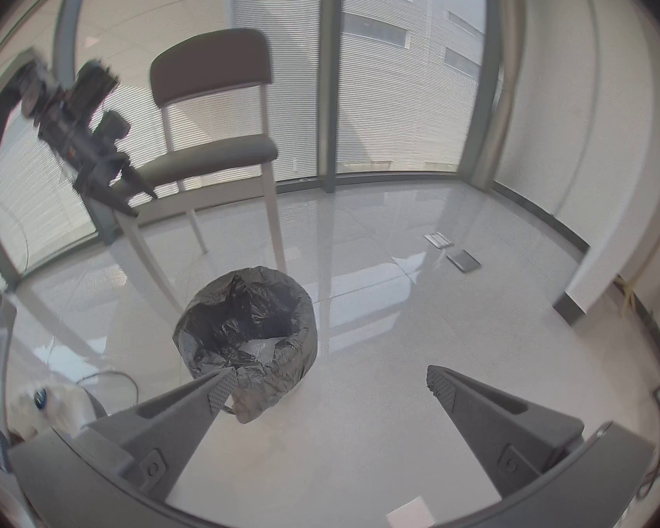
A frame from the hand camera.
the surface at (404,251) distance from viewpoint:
83.1 centimeters
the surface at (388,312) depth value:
60.3 centimeters
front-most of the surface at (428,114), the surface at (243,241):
The surface at (243,241)
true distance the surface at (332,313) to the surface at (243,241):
54.4 centimeters
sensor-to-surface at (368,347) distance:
51.5 centimeters
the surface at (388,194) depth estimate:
128.5 centimeters
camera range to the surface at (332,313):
59.9 centimeters
